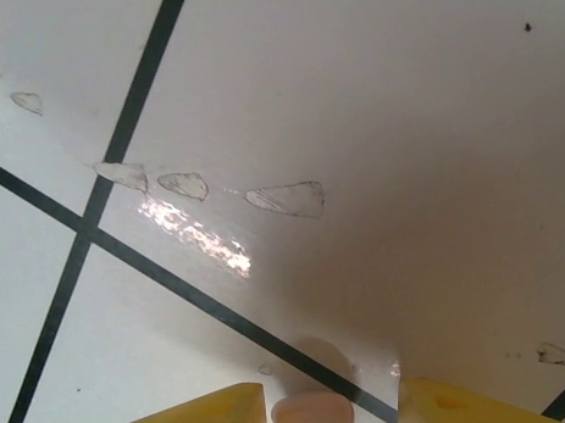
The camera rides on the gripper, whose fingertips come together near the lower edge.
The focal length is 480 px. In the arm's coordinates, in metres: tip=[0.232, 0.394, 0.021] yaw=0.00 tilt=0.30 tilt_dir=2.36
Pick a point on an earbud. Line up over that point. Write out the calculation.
Earbud: pixel (315, 421)
Going straight down, the gripper lands at: (332, 399)
Error right in the picture ≈ -0.003 m
Error up in the picture ≈ -0.003 m
Picture right, in the arm's axes = (cos(yaw), sin(yaw)) = (cos(0.00), sin(0.00)) = (1.000, 0.000)
Picture up, in the arm's axes = (-sin(yaw), cos(yaw)) = (0.000, 1.000)
Move = error right × picture right + error up × picture up = -0.003 × (1.000, 0.000) + (-0.003) × (0.000, 1.000) = (-0.003, -0.003) m
Goal = tip + move = (0.232, 0.394) + (-0.003, -0.003) = (0.229, 0.391) m
Distance to move = √((-0.003)² + (-0.003)²) = 0.004 m
Lined up before the move (within 0.02 m)? 0.004 < 0.02, so yes
